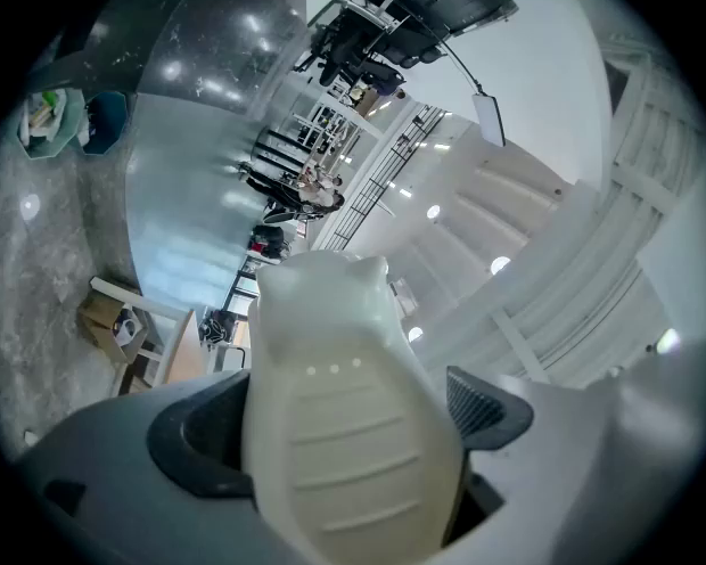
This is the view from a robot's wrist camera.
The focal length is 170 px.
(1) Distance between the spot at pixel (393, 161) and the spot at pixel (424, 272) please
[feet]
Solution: That's roughly 15.7 ft.
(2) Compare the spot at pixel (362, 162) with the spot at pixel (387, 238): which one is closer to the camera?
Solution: It looks like the spot at pixel (362, 162) is nearer.
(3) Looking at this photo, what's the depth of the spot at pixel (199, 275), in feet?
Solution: Depth: 6.4 ft.
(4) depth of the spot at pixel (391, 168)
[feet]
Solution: 20.4 ft or so.
